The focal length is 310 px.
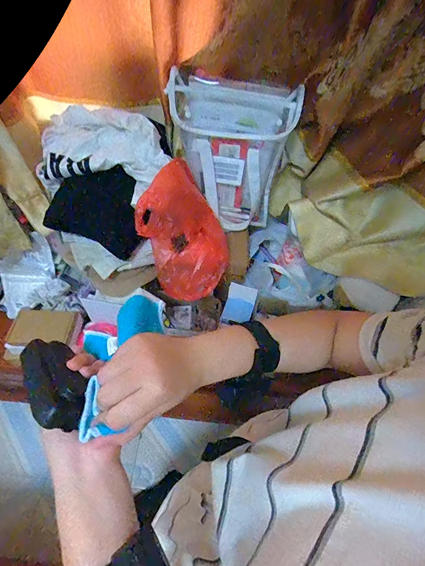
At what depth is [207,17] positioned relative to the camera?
0.57 m

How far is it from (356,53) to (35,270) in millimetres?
828

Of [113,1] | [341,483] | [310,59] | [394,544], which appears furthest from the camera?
[113,1]

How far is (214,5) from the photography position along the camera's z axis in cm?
55.0

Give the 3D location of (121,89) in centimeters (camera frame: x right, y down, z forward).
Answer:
(-21.1, -44.8, 72.1)

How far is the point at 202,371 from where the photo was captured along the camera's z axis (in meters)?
0.32

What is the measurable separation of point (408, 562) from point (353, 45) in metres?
0.52

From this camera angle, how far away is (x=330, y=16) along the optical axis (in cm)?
40.9

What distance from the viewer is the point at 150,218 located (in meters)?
0.63

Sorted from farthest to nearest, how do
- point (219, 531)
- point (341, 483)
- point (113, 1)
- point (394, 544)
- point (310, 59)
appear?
point (113, 1), point (310, 59), point (219, 531), point (341, 483), point (394, 544)

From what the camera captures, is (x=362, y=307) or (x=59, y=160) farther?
(x=362, y=307)

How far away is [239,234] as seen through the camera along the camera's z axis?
81.7 cm

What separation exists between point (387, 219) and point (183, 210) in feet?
1.44

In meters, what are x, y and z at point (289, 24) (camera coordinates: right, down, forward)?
(0.127, -0.430, 0.518)

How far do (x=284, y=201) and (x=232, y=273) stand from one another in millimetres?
261

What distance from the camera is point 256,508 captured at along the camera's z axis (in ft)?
0.90

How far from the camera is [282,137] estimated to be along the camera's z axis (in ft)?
2.15

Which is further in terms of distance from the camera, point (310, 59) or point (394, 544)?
point (310, 59)

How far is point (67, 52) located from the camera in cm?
68.3

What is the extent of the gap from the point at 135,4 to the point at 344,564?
82.8 centimetres

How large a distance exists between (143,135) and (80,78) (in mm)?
260

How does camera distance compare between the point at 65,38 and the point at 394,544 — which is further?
the point at 65,38

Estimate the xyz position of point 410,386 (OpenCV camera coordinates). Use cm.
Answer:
(14.0, 7.4, 22.1)
